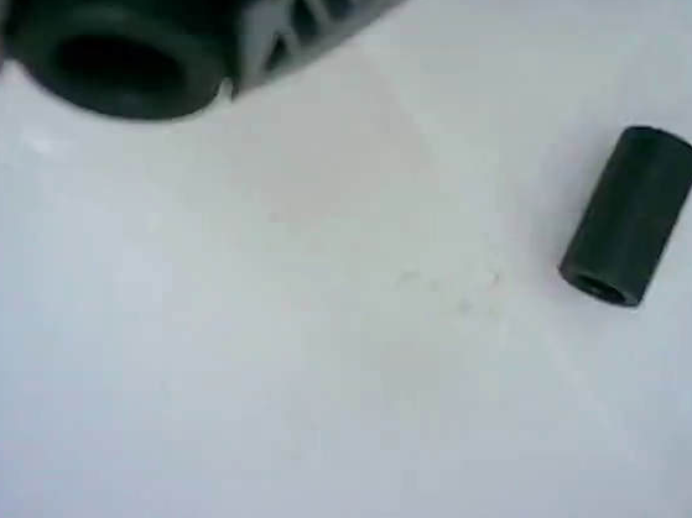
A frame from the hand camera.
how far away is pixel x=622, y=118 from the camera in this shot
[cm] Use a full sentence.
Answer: From where the picture was taken, pixel x=622, y=118 is about 20.5 centimetres away.
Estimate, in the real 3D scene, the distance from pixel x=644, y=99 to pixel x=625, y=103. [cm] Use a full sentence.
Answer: The direct distance between pixel x=644, y=99 and pixel x=625, y=103 works out to 0.6 centimetres.
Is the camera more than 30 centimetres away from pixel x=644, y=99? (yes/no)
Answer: No
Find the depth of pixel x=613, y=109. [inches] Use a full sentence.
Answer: Seen from the camera, pixel x=613, y=109 lies at a depth of 8.1 inches.
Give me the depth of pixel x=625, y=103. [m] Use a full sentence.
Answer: Relative to the camera, pixel x=625, y=103 sits at a depth of 0.205 metres.
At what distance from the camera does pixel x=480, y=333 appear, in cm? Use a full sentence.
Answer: From the viewpoint of this photo, pixel x=480, y=333 is 21.9 centimetres away.
